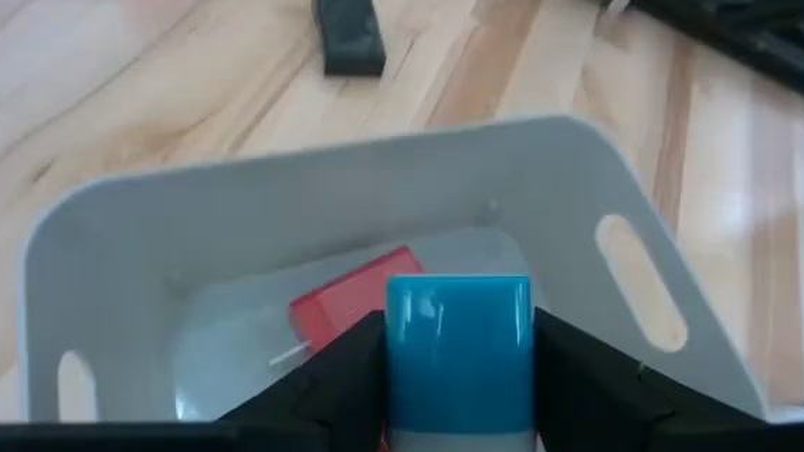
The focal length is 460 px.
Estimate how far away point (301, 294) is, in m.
0.20
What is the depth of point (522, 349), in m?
0.08
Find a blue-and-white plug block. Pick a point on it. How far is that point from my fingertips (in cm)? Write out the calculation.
Where the fingertips would meet: at (459, 328), depth ≈ 11.0 cm
Blue-and-white plug block: at (461, 360), depth ≈ 8.4 cm
Ahead = object depth − fingertip depth = 8.4 − 11.0 = -2.6 cm
Right of the fingertips ≈ -0.2 cm
Down from the fingertips ≈ 0.2 cm
Straight-line distance = √(ahead² + right² + down²) = √((-2.6)² + (-0.2)² + 0.2²) = 2.6 cm
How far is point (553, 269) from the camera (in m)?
0.22
